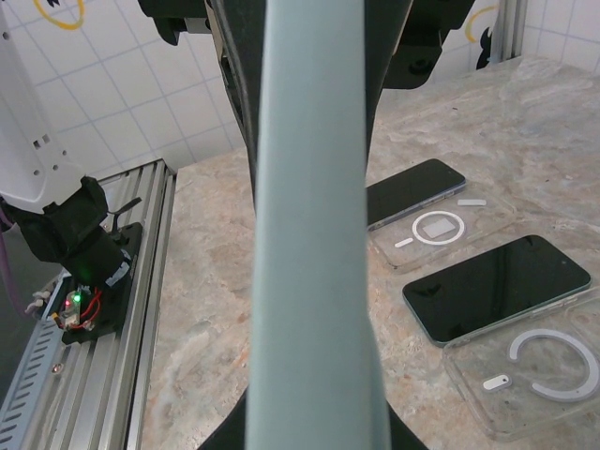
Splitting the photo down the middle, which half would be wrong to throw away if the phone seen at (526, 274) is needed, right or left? Right
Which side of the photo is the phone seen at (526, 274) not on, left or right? Left
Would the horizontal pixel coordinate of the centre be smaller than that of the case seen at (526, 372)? Yes
